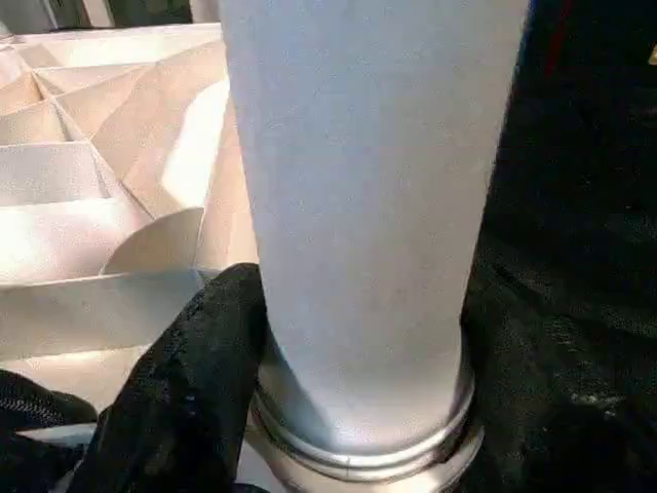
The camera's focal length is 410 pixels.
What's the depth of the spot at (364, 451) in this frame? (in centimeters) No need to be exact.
8 centimeters

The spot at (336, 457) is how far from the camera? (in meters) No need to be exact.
0.08 meters

